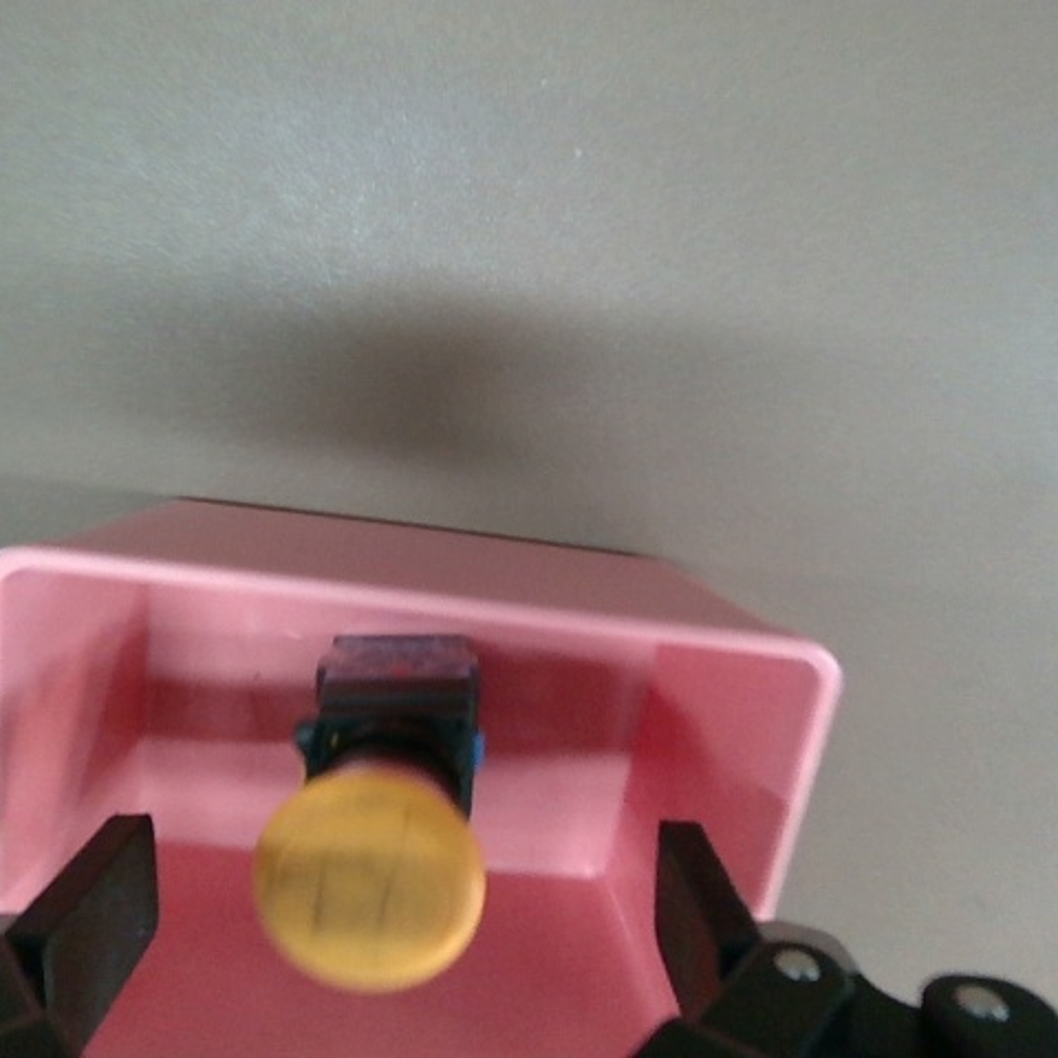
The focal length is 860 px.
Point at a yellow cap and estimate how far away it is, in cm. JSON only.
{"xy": [369, 865], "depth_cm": 13.7}
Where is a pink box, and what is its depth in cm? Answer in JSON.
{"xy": [148, 649], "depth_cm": 21.3}
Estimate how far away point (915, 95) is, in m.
0.196
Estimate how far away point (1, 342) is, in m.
0.194
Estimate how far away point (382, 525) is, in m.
0.208
